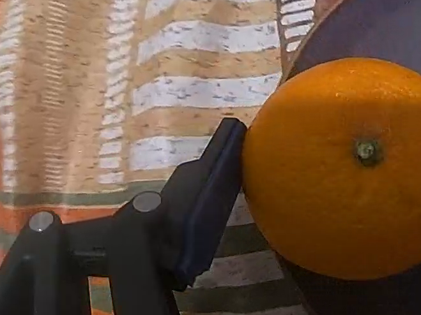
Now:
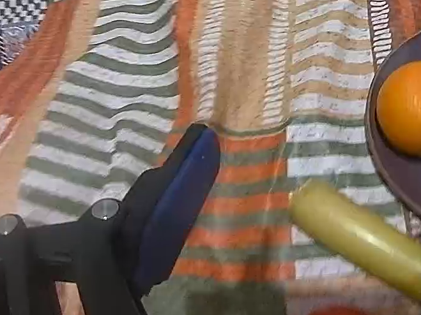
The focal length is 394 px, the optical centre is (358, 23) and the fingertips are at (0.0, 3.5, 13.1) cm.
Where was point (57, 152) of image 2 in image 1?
out of view
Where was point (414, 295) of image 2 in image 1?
out of view
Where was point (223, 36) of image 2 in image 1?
[24, 31]
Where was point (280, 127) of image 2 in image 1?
[120, 194]
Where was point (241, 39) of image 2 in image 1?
[58, 26]
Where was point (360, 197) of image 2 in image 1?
out of view
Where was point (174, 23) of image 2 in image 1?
out of view
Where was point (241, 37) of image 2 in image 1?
[57, 24]
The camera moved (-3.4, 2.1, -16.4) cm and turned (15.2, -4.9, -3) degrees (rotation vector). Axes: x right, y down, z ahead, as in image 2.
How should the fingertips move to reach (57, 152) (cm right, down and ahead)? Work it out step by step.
Match in image 1: out of view, so can't triangulate
Estimated depth ≈ 21.5 cm
Right of the camera ≈ -22.3 cm
Down from the camera ≈ 9.6 cm
Offset = (right, down, depth) - fingertips = (-22.3, 9.6, 21.5) - (0.0, 3.5, 13.1) = (-22.3, 6.1, 8.4) cm
Would closing now pinch that exact spot? no
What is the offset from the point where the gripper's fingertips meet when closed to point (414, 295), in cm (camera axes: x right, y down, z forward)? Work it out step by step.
Match in image 1: out of view, so can't triangulate
Estimated depth ≈ 19.0 cm
Right of the camera ≈ 3.3 cm
Down from the camera ≈ 16.2 cm
Offset = (right, down, depth) - fingertips = (3.3, 16.2, 19.0) - (0.0, 3.5, 13.1) = (3.3, 12.7, 5.9) cm
Would closing now pinch that exact spot? no
